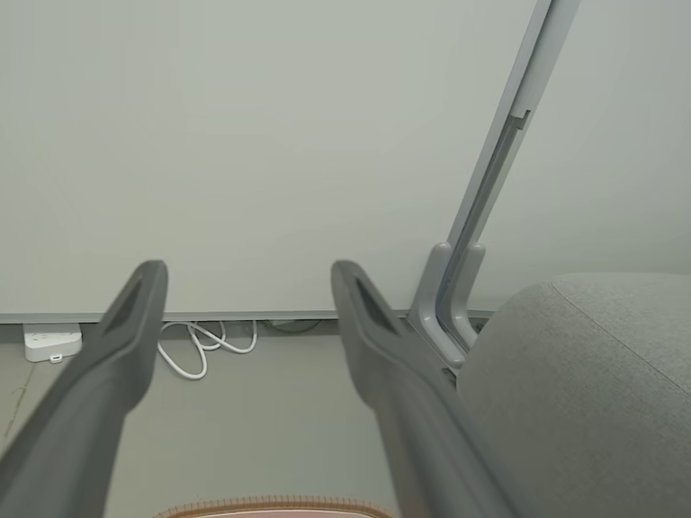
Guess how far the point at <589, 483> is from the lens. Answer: 49.9 centimetres.
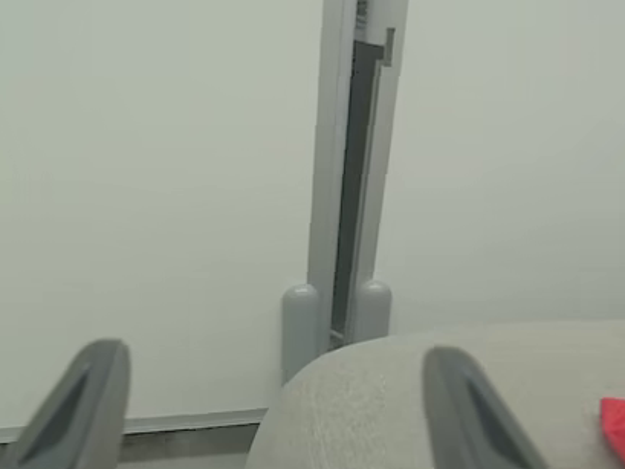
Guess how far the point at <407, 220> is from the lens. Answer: 79.7 centimetres.
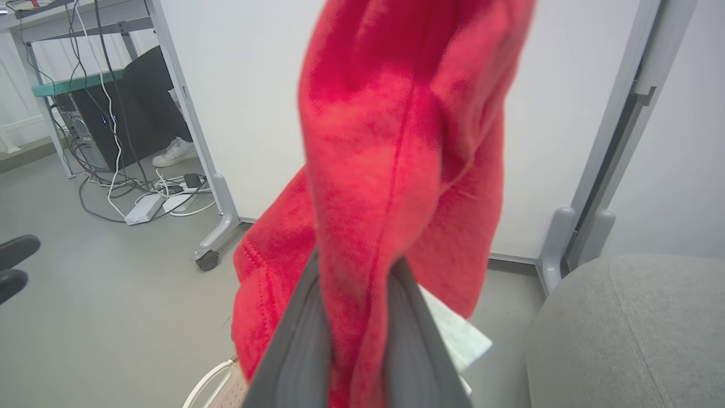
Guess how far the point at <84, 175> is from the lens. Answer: 156.3 centimetres.
